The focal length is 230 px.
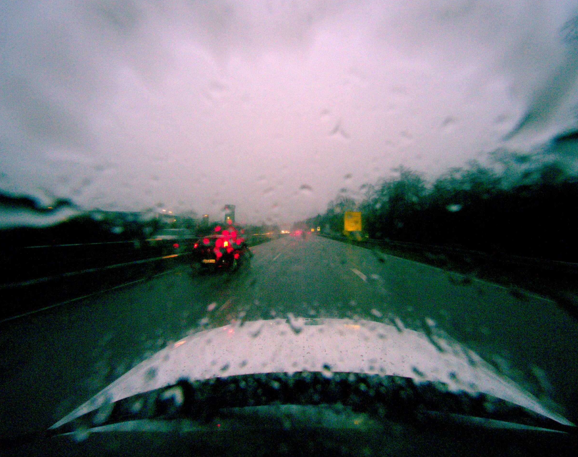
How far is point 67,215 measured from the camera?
2202 centimetres

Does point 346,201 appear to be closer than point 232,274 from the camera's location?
No

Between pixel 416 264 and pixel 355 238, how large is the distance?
105 ft

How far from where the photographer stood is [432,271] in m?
8.50

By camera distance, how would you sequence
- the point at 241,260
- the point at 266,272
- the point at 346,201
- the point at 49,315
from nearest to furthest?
1. the point at 49,315
2. the point at 266,272
3. the point at 241,260
4. the point at 346,201

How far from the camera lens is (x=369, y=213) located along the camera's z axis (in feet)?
134

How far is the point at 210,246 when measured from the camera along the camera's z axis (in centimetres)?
777

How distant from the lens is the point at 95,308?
16.4 feet

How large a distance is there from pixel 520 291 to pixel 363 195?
121 ft

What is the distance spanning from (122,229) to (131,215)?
32128 mm

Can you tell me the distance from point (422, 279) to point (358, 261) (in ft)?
117

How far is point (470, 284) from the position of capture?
6.40 meters

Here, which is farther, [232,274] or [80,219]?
[80,219]

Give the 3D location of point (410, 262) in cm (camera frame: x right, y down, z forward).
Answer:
(593, 164, 1098)

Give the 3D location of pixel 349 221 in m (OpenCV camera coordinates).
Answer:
(11.01, -1.35, 41.81)

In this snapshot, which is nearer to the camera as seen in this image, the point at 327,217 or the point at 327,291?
the point at 327,291

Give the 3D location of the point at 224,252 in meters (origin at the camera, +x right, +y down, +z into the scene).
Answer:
(-2.03, 0.73, 7.46)

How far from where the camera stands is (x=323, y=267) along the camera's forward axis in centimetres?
968

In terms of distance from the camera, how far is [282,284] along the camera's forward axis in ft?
22.6

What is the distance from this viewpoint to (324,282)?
23.0 ft

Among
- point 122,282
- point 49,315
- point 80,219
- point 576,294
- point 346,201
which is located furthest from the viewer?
point 346,201

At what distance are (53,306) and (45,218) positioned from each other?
23.1 m

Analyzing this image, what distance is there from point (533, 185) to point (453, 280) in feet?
136
